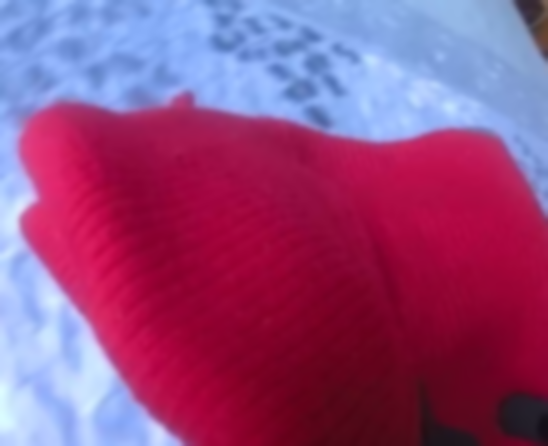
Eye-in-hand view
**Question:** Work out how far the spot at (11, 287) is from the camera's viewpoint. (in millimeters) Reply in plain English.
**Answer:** Along the camera's viewing axis, the spot at (11, 287) is 202mm out.

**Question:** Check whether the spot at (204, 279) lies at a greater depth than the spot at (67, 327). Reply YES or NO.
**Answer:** NO.

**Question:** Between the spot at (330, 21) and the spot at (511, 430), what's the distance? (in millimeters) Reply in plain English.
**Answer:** The straight-line distance between the spot at (330, 21) and the spot at (511, 430) is 468mm.

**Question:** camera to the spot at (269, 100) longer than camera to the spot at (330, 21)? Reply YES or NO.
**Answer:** NO.

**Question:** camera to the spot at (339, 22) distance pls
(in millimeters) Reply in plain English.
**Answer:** The distance between the camera and the spot at (339, 22) comes out to 506mm.

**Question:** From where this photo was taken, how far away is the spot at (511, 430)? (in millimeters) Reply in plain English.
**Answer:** The spot at (511, 430) has a depth from the camera of 147mm.

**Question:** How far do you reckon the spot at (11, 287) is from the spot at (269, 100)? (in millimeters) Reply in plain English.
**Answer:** The spot at (11, 287) and the spot at (269, 100) are 257mm apart.

